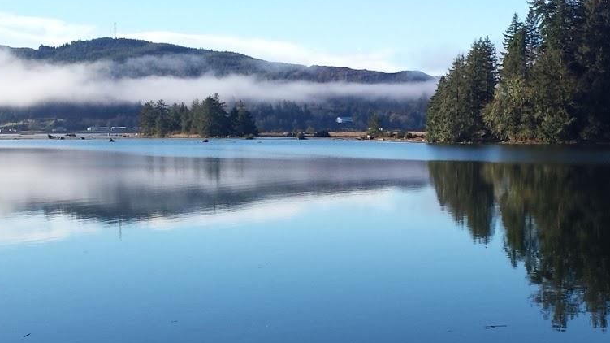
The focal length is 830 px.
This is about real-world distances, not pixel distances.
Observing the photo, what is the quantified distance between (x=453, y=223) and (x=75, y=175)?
27968mm

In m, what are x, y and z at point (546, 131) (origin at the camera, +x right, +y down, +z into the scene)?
(23.05, -3.87, 77.74)

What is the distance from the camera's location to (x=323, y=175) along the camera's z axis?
45.1m

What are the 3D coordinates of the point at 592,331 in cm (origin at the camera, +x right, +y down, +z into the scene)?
(410, 228, 1141)

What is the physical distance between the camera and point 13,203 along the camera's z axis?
30549 mm

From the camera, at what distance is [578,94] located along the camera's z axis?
76.9m

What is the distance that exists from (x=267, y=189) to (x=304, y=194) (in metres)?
2.98

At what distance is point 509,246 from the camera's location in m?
19.1

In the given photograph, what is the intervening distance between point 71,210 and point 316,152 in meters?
50.5

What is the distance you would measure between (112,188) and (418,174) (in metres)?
16.7

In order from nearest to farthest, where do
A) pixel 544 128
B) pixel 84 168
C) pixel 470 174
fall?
pixel 470 174 < pixel 84 168 < pixel 544 128

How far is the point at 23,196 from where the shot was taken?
109 ft

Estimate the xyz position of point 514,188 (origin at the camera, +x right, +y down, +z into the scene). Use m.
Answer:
(8.72, 0.68, 33.86)

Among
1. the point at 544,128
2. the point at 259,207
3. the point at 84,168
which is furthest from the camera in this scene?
the point at 544,128

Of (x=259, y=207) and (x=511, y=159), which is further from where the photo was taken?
(x=511, y=159)

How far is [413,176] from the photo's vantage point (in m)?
43.2

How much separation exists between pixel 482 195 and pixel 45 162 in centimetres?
3857

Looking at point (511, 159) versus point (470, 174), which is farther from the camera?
point (511, 159)

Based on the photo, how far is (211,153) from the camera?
76879 mm

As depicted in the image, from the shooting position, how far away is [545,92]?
254 feet

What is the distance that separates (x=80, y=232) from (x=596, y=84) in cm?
6528

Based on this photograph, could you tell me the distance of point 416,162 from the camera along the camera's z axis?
2295 inches

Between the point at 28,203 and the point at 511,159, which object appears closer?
the point at 28,203
